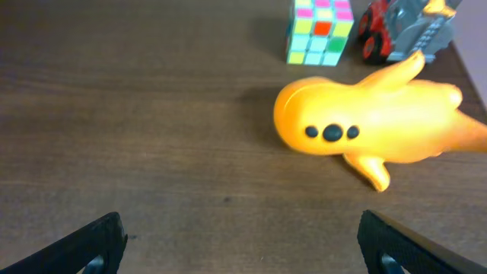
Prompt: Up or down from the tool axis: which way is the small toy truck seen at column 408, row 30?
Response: In the end effector's frame, pointing straight at the small toy truck seen at column 408, row 30 requires the gripper to move up.

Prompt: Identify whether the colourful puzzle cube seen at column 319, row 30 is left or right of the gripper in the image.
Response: Right for the colourful puzzle cube seen at column 319, row 30.

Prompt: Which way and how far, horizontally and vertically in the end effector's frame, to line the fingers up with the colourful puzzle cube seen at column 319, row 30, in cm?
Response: Shift 7.5 cm to the right and 6.0 cm up.

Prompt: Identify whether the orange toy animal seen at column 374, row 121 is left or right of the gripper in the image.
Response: Right for the orange toy animal seen at column 374, row 121.

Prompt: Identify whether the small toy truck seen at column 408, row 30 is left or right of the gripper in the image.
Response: Right for the small toy truck seen at column 408, row 30.

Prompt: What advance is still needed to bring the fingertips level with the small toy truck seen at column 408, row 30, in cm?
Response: Estimated 17.5 cm.

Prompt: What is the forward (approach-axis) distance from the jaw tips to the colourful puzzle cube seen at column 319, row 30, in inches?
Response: It's 7.7 in.

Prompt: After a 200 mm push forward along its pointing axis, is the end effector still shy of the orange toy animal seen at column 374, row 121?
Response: no

